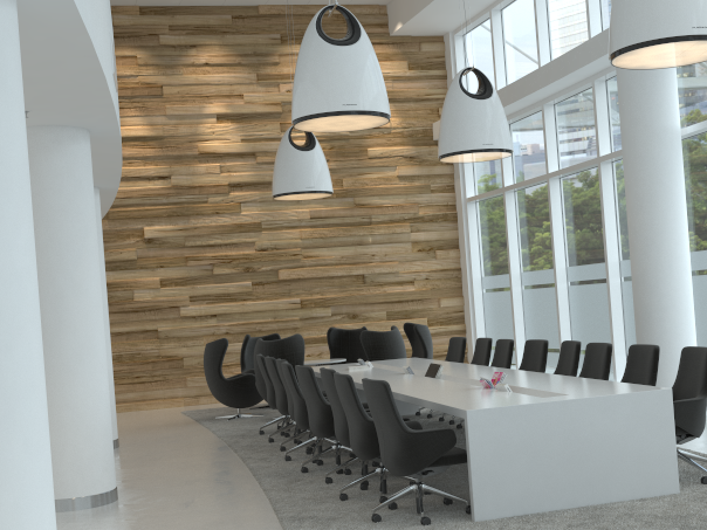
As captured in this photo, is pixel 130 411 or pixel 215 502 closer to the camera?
pixel 215 502

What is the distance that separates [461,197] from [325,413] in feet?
31.9

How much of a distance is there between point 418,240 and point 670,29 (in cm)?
1150

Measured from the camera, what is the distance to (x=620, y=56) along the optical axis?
23.9 ft

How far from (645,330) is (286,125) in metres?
8.59

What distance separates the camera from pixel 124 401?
17312mm

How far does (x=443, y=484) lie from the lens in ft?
26.4

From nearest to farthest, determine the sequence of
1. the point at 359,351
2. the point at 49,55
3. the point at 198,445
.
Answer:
the point at 49,55, the point at 198,445, the point at 359,351

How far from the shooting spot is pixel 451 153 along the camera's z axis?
38.7ft

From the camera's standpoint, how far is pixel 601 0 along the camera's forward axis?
1375 centimetres

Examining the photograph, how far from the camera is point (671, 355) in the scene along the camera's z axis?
36.4ft

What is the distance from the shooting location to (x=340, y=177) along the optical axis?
59.6 ft

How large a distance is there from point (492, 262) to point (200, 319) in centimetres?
503

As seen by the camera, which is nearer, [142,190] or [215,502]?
[215,502]

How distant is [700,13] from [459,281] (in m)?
11.7

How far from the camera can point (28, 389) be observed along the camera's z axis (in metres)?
4.87

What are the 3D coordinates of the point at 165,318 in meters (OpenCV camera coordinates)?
(-3.11, 0.90, 17.50)

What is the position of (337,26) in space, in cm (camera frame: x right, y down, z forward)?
(-26, -414, 1827)

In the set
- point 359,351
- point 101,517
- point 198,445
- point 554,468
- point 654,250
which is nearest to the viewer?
point 554,468

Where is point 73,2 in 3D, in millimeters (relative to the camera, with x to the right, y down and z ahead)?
(-1403, -1315, 5377)

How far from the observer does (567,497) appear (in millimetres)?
6802

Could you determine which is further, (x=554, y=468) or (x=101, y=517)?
(x=101, y=517)

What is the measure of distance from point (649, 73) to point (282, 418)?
19.0 ft
